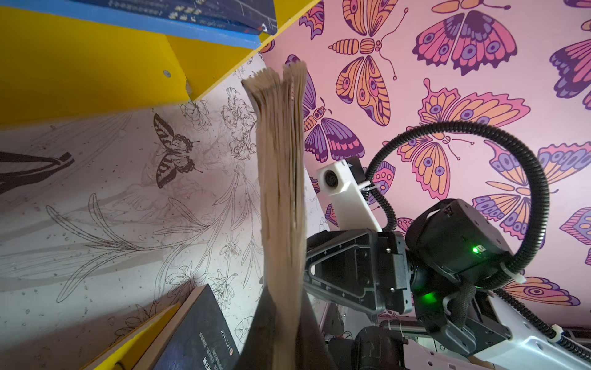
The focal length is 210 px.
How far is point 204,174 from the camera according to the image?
1.005 ft

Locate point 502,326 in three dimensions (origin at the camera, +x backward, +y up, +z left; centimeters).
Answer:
(-21.6, -14.2, -22.8)

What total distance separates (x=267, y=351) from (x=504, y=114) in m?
0.605

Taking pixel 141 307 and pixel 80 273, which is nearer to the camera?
pixel 80 273

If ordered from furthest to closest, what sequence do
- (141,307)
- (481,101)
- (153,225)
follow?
(481,101), (153,225), (141,307)

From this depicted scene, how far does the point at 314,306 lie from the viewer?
452 millimetres

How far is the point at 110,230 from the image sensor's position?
20.1 centimetres

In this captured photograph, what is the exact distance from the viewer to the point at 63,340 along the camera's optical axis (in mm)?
160

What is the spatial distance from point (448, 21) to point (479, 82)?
0.429 feet

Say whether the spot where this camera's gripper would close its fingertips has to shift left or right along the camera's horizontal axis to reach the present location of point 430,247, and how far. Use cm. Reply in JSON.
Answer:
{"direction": "right", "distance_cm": 14.9}

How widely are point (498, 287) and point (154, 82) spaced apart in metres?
0.422

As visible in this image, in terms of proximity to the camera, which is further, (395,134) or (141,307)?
(395,134)

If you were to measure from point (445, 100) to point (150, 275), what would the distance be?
60.4 centimetres

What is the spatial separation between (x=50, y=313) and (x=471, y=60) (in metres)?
0.690

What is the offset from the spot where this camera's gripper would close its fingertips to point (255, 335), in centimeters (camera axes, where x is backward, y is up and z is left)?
(2.9, 0.5, 0.8)

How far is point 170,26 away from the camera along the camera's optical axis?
14.7 centimetres

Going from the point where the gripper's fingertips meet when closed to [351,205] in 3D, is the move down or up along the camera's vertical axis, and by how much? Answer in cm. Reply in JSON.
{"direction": "up", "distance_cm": 2.6}

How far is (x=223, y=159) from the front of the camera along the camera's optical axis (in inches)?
13.60

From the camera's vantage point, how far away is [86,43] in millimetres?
215

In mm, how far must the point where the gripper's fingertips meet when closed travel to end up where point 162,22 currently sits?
176

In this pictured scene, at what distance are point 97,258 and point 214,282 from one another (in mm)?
131

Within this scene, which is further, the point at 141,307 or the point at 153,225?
the point at 153,225

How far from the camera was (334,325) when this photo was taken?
0.476 metres

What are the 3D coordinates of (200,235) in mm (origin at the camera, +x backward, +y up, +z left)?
(-277, -68, 111)

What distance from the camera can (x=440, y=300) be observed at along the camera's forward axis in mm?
211

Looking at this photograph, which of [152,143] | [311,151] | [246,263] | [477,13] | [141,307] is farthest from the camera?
[311,151]

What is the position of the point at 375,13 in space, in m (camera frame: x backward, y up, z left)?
(-0.460, 0.347, -0.204)
